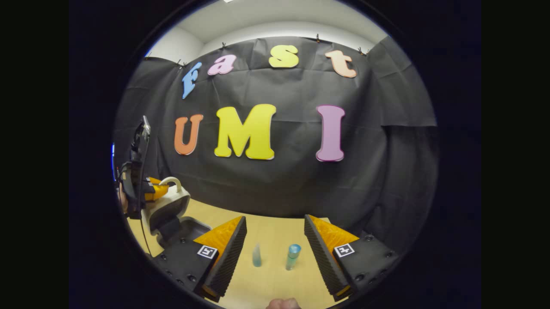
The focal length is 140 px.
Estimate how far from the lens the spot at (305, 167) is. Looks like 0.733 m.
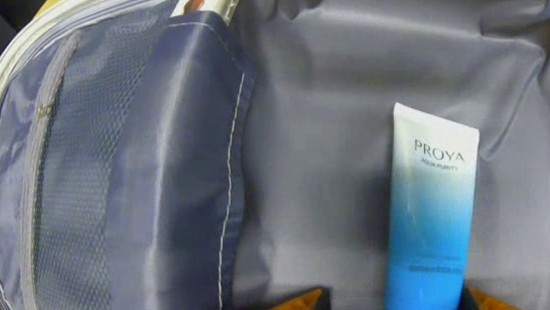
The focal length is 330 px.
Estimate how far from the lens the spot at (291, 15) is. Looks like 0.172 m.
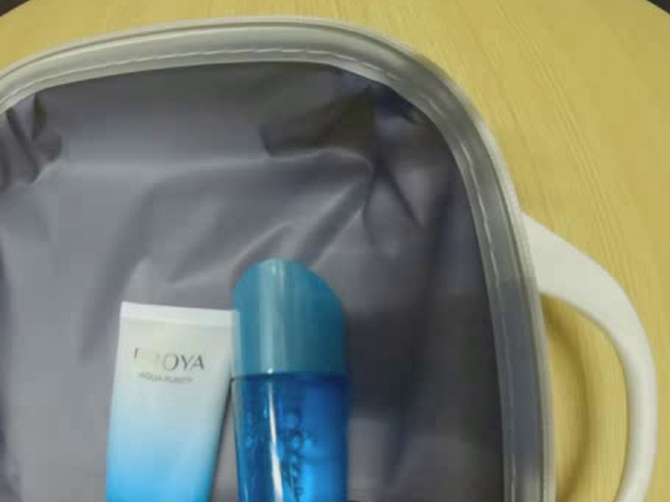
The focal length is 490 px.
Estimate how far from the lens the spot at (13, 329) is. Looks like 0.157 m.
